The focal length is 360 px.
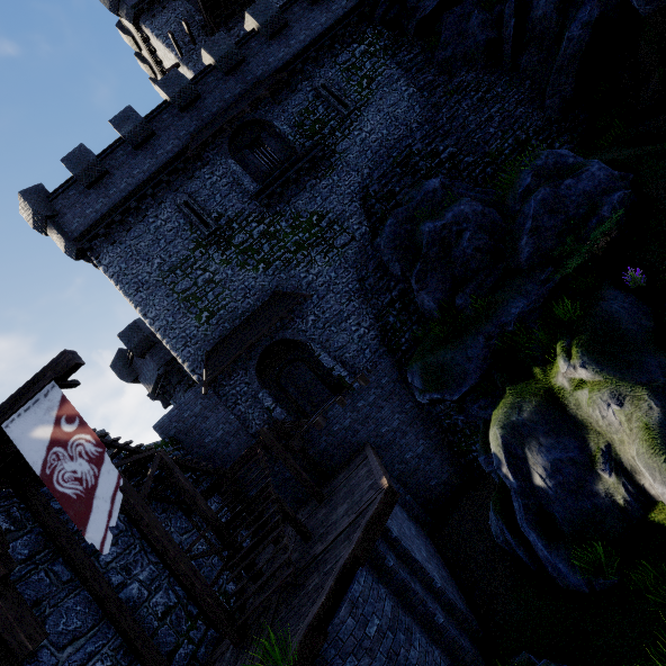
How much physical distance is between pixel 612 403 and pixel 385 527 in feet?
19.3

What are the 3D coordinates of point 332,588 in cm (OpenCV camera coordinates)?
(-1, 480, 688)

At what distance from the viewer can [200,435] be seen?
52.7 feet

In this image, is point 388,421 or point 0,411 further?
point 388,421

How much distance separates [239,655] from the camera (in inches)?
301

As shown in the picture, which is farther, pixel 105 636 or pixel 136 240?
pixel 136 240

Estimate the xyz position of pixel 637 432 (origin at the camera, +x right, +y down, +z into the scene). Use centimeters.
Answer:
(610, 199, 733)

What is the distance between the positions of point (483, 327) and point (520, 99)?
13194 millimetres

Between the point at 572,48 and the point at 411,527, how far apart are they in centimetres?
2044

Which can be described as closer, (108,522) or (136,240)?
(108,522)

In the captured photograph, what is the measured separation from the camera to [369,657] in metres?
6.44

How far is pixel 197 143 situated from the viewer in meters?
17.0

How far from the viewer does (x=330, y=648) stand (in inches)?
250

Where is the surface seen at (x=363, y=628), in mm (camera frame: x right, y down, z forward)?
(556, 5320, 6626)

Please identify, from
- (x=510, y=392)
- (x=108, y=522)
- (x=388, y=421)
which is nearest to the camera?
(x=108, y=522)

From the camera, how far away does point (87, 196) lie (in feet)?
57.2

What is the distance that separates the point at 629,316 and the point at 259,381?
13.5 meters

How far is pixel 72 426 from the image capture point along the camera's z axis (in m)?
5.99

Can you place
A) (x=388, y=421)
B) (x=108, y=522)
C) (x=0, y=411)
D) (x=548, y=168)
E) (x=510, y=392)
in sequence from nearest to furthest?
(x=108, y=522) → (x=0, y=411) → (x=510, y=392) → (x=548, y=168) → (x=388, y=421)

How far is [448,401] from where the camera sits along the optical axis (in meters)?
12.0

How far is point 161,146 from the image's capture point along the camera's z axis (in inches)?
697

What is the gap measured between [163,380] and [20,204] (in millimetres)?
11325

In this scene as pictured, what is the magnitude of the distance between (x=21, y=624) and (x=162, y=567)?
4.50 metres
